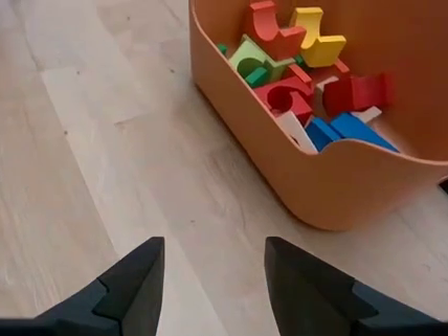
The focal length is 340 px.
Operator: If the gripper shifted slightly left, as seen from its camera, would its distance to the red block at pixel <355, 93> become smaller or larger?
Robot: Larger.
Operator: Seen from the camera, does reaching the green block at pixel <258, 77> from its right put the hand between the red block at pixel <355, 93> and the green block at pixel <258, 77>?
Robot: Yes.
